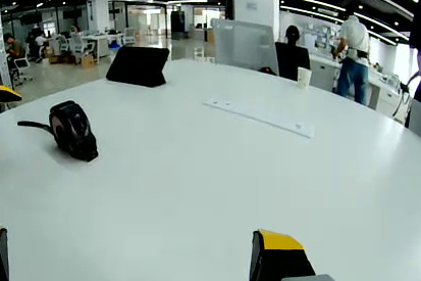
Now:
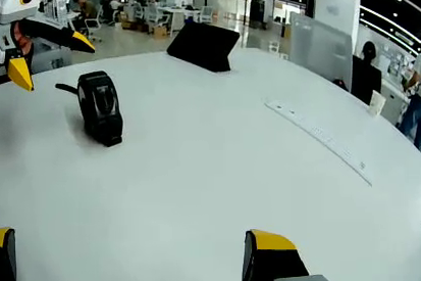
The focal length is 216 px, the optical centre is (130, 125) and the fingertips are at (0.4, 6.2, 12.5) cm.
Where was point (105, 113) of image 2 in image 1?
[81, 134]
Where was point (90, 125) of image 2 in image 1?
[67, 147]
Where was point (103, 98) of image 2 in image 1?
[79, 121]
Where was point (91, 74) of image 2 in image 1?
[62, 104]
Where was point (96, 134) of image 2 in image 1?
[75, 153]
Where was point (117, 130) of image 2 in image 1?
[93, 146]
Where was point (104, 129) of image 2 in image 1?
[82, 147]
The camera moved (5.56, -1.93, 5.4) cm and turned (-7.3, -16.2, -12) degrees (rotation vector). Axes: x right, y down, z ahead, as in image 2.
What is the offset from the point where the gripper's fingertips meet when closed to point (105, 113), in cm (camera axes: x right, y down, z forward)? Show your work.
Match in image 1: (81, 134)
Lens distortion: small
With the camera's turn undone = (81, 134) rotated by (7.3, 16.2, 12) degrees = (145, 103)
Disparity in x = 145 - 105 = 40 px
Pixels from centre = 145 - 130 = 15 px
Depth = (focal length * move right - pixels from centre * move ahead) / disparity = (216 * 5.56 - 15 * 5.4) / 40 = (1200.96 - 81) / 40 = 1119.96 / 40 = 28.0 cm
Right of the camera = (x - centre x) * depth / focal length = (105 - 130) * 28.0 / 216 = -3.2 cm
Down from the camera = (y - centre y) * depth / focal length = (113 - 125) * 28.0 / 216 = -1.6 cm
Offset = (right, down, depth) - fingertips = (-3.2, -1.6, 28.0) - (0.4, 6.2, 12.5) = (-3.6, -7.8, 15.5) cm
Between the fingers? no
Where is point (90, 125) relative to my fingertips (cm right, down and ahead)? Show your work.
Match in image 1: (67, 147)
Lens distortion: small
With the camera's turn undone = (67, 147) rotated by (7.3, 16.2, 12) degrees = (129, 112)
Disparity in x = 129 - 90 = 39 px
Pixels from centre = 129 - 130 = -1 px
Depth = (focal length * move right - pixels from centre * move ahead) / disparity = (216 * 5.56 - (-1) * 5.4) / 39 = (1200.96 - (-5.4)) / 39 = 1206.36 / 39 = 30.9 cm
Right of the camera = (x - centre x) * depth / focal length = (90 - 130) * 30.9 / 216 = -5.7 cm
Down from the camera = (y - centre y) * depth / focal length = (125 - 125) * 30.9 / 216 = 0.0 cm
Offset = (right, down, depth) - fingertips = (-5.7, 0.0, 30.9) - (0.4, 6.2, 12.5) = (-6.1, -6.2, 18.4) cm
Between the fingers? no
